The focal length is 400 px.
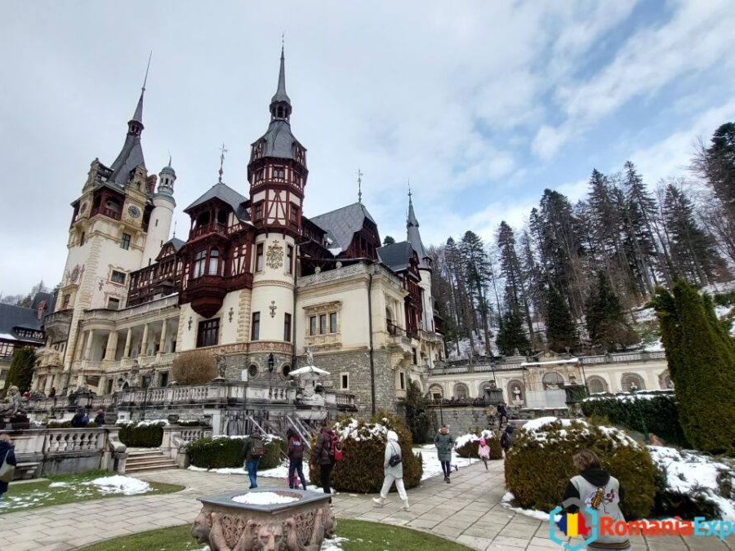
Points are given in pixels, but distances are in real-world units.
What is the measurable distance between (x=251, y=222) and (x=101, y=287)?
72.7 feet

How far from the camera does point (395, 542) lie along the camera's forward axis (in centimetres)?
608

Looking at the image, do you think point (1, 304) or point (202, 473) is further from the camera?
point (1, 304)

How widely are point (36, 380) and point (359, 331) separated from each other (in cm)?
3572

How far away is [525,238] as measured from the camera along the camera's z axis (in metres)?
61.9

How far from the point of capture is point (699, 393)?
48.9ft

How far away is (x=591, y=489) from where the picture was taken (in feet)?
14.3

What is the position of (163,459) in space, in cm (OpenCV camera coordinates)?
(-736, 661, 1352)

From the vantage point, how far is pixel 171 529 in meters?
6.40

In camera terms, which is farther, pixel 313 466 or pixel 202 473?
pixel 202 473

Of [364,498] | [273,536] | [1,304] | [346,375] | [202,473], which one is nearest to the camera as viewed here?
[273,536]

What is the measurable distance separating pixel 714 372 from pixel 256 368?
22.9m

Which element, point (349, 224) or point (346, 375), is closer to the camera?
point (346, 375)

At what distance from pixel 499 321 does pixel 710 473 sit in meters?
48.8

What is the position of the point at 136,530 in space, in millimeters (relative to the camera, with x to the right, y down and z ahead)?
(-3956, 4358, 6373)

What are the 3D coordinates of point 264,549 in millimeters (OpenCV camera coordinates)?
(-1132, 2965, 4186)

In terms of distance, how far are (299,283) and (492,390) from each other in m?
15.2

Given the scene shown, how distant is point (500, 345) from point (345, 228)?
23626 mm

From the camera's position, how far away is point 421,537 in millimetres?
6463

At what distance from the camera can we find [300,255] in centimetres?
3163

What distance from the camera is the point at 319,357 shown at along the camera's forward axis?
2787 centimetres

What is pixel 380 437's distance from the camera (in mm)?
10368

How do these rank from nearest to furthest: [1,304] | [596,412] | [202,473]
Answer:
[202,473] < [596,412] < [1,304]
